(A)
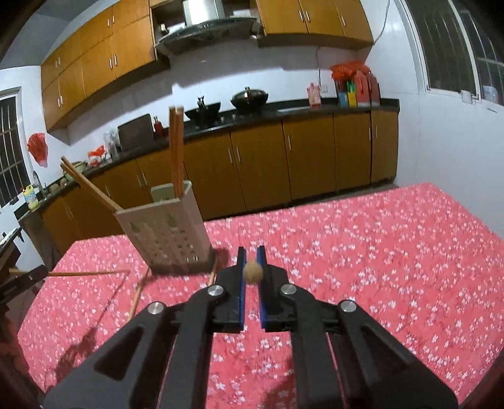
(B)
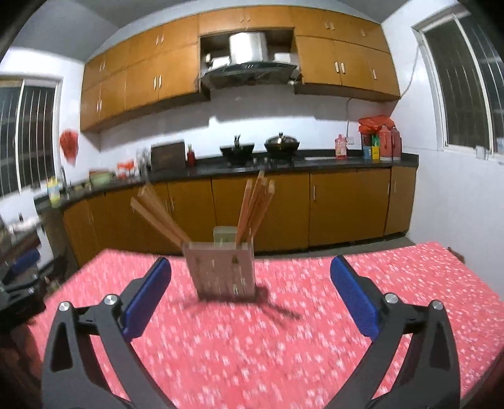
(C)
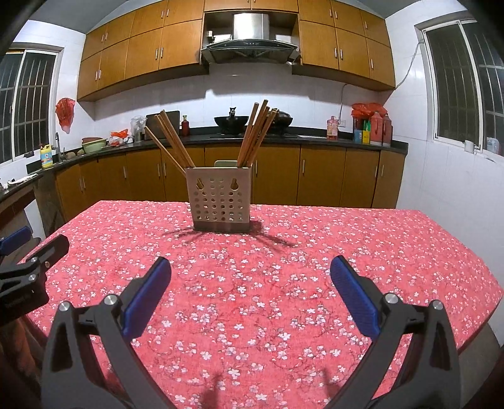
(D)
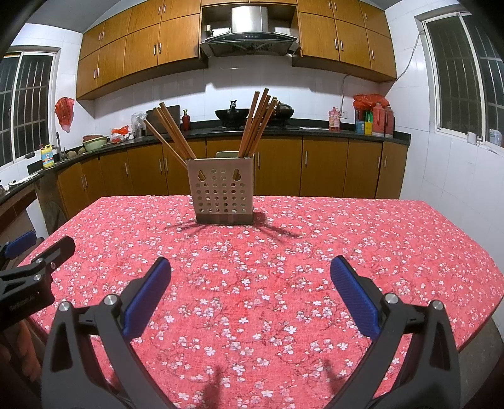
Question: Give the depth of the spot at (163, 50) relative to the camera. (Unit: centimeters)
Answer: 122.3

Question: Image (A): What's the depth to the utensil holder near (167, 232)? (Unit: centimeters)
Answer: 26.8

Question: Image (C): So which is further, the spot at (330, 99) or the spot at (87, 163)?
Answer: spot at (330, 99)

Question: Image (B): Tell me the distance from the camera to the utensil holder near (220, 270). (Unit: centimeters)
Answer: 34.5

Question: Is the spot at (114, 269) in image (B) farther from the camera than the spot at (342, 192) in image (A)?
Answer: no

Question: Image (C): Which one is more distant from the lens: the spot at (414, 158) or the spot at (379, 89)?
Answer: spot at (379, 89)

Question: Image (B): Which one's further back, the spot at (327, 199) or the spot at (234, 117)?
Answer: spot at (234, 117)

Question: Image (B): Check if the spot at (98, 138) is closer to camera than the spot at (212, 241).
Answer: no

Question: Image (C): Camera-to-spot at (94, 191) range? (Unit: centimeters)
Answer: 140.3

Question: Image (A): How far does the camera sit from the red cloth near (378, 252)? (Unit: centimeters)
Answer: 26.9

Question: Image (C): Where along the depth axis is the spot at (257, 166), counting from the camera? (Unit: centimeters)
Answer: 150.8

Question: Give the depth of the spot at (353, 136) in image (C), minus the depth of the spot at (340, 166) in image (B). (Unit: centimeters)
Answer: 48.9

